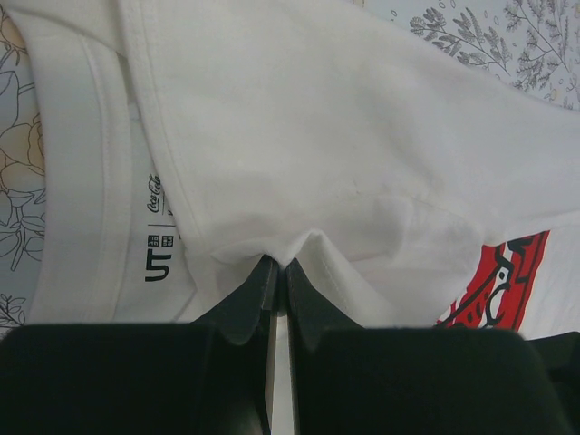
Q: Can you tell how far the point at <306, 253> is from the camera? [cm] Just the number.
A: 15.6
Q: Say the depth of the point at <352, 176>. [cm] Just the number.
A: 20.0
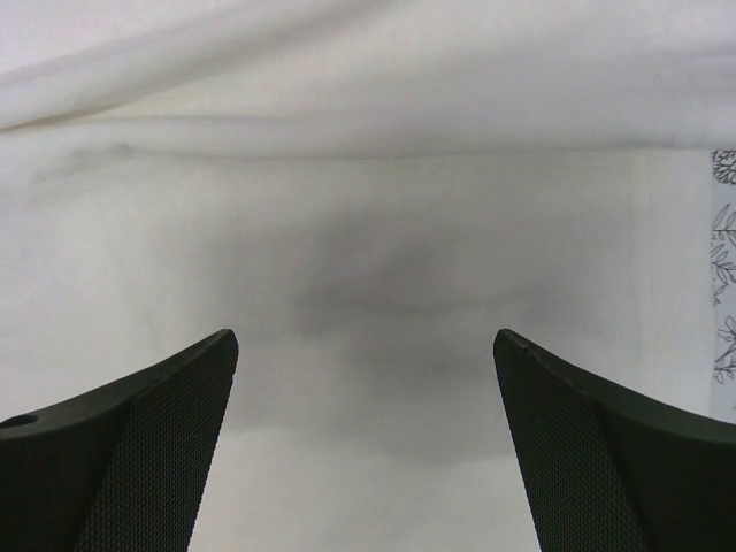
Q: Can you tell how far the point at <165, 488> is from the camera? [cm] Just the number.
A: 9.7
Q: Say the depth of the point at <614, 66>. [cm] Just the number.
A: 13.9
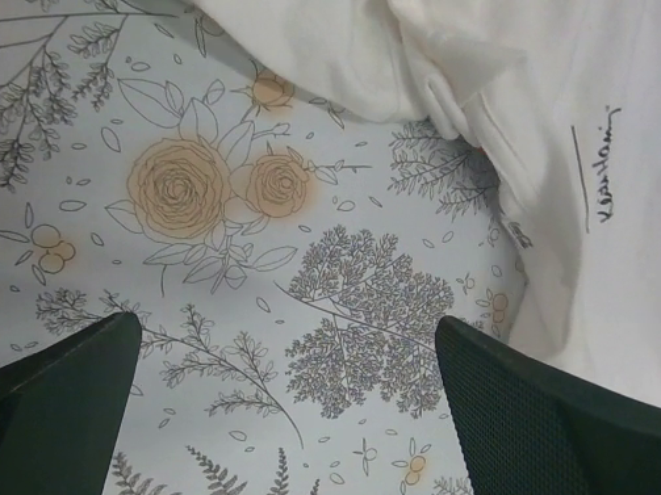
Q: Can you tell how far the point at <540, 176> is from the camera? [cm] Just the number.
A: 24.4
Q: Say the depth of the point at <182, 300>. [cm] Just the number.
A: 20.2
